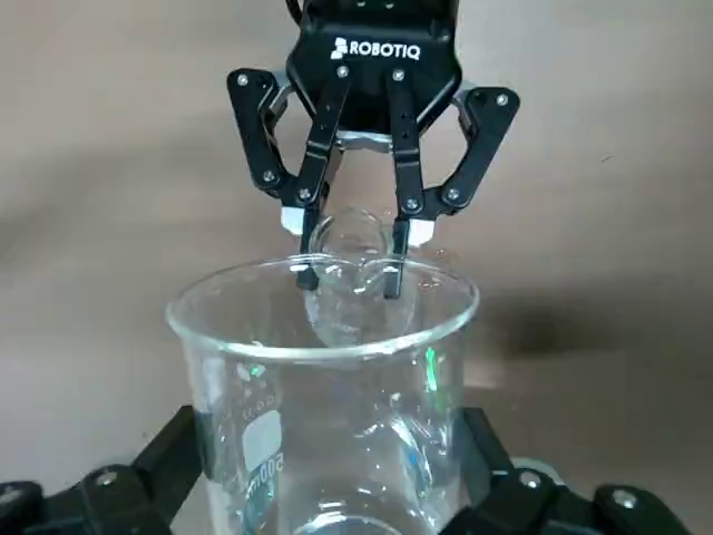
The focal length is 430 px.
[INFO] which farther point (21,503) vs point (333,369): point (333,369)
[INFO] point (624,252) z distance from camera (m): 0.37
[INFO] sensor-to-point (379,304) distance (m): 0.21
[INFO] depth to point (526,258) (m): 0.37
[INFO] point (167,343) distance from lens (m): 0.34
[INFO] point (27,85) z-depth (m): 0.39
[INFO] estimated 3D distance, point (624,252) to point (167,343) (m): 0.39
